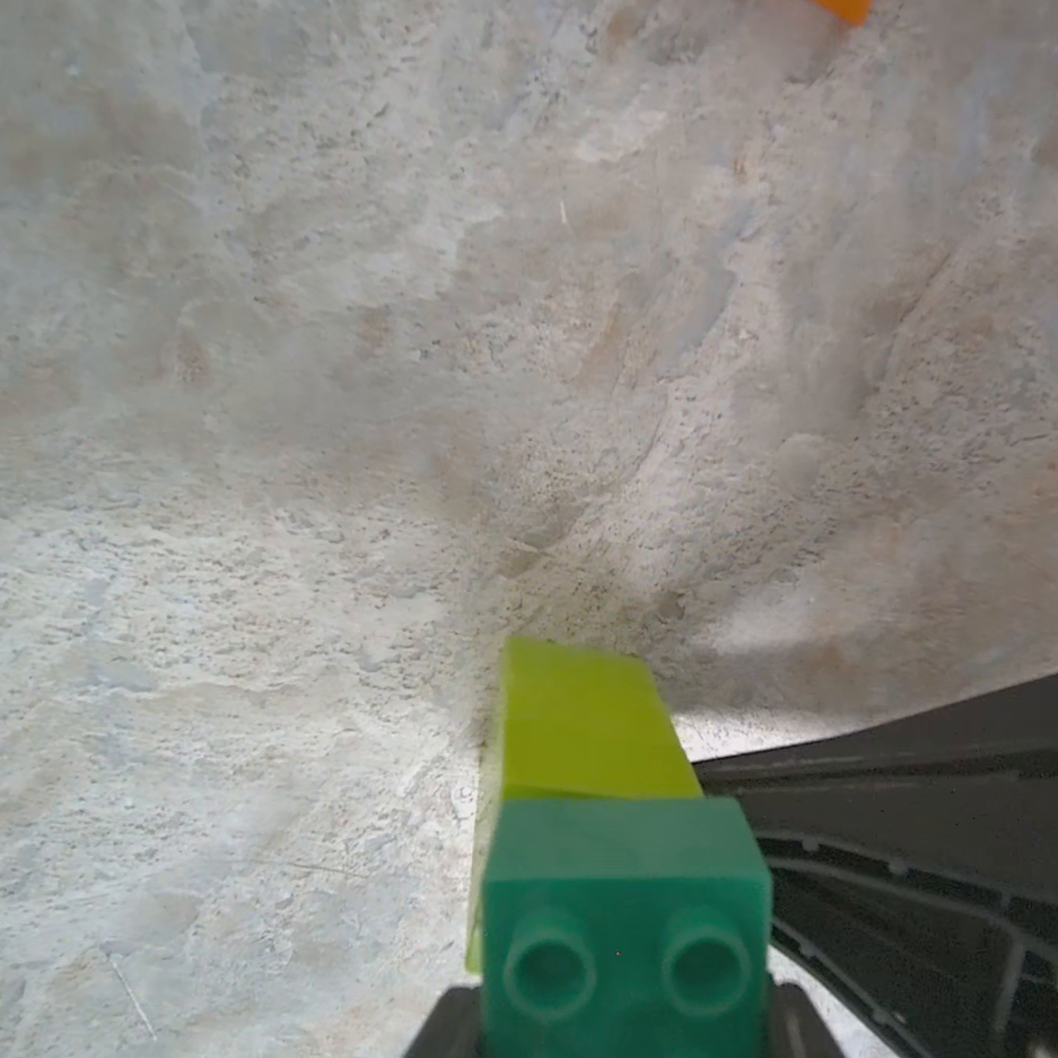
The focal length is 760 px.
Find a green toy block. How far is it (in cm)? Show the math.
Pixel: (575, 1054)
Edges: (483, 983), (766, 993)
Apparent size = sqrt((766 - 483)^2 + (993 - 983)^2) = 283 px
Real size: about 2.9 cm
Distance = focal length * real size / apparent size = 760 * 2.9 / 283 = 7.8 cm
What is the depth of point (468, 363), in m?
0.142
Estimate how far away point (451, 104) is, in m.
0.130
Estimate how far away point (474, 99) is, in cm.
13.0
